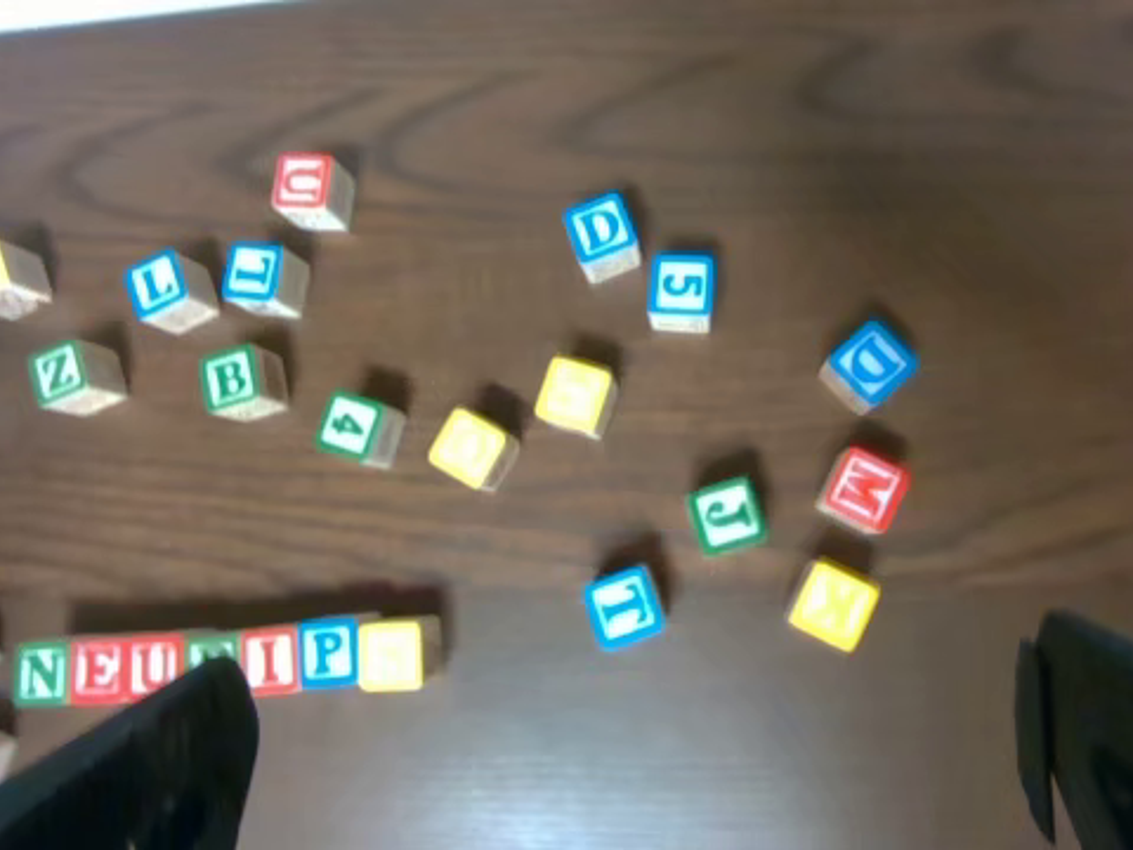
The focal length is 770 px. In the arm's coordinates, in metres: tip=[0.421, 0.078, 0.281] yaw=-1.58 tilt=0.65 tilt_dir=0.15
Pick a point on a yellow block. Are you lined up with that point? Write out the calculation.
Yellow block: at (395, 636)
Going straight down, the gripper lands at: (685, 615)
Gap right in the picture ≈ -0.135 m
Gap up in the picture ≈ -0.010 m
Picture right, in the arm's axes = (cos(yaw), sin(yaw)) = (cos(-1.58), sin(-1.58)) = (-0.009, -1.000)
Picture up, in the arm's axes = (-sin(yaw), cos(yaw)) = (1.000, -0.009)
Move = gap right × picture right + gap up × picture up = -0.135 × (-0.009, -1.000) + (-0.010) × (1.000, -0.009) = (-0.009, 0.135) m
New position = tip + move = (0.421, 0.078) + (-0.009, 0.135) = (0.412, 0.213) m
Length of the move = √((-0.009)² + 0.135²) = 0.135 m
Lined up (within 0.02 m)? 0.135 ≥ 0.02, so no
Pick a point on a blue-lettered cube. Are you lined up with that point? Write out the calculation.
Blue-lettered cube: at (872, 364)
Going straight down, the gripper lands at: (685, 615)
Gap right in the picture ≈ 0.088 m
Gap up in the picture ≈ 0.115 m
Picture right, in the arm's axes = (cos(yaw), sin(yaw)) = (cos(-1.58), sin(-1.58)) = (-0.009, -1.000)
Picture up, in the arm's axes = (-sin(yaw), cos(yaw)) = (1.000, -0.009)
Move = gap right × picture right + gap up × picture up = 0.088 × (-0.009, -1.000) + 0.115 × (1.000, -0.009) = (0.114, -0.089) m
New position = tip + move = (0.421, 0.078) + (0.114, -0.089) = (0.535, -0.011) m
Length of the move = √(0.114² + (-0.089)²) = 0.145 m
Lined up (within 0.02 m)? 0.145 ≥ 0.02, so no
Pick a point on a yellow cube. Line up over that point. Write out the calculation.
Yellow cube: at (836, 598)
Going straight down, the gripper lands at: (685, 615)
Gap right in the picture ≈ 0.068 m
Gap up in the picture ≈ 0.010 m
Picture right, in the arm's axes = (cos(yaw), sin(yaw)) = (cos(-1.58), sin(-1.58)) = (-0.009, -1.000)
Picture up, in the arm's axes = (-sin(yaw), cos(yaw)) = (1.000, -0.009)
Move = gap right × picture right + gap up × picture up = 0.068 × (-0.009, -1.000) + 0.010 × (1.000, -0.009) = (0.009, -0.068) m
New position = tip + move = (0.421, 0.078) + (0.009, -0.068) = (0.430, 0.010) m
Length of the move = √(0.009² + (-0.068)²) = 0.069 m
Lined up before moving (within 0.02 m)? 0.069 ≥ 0.02, so no
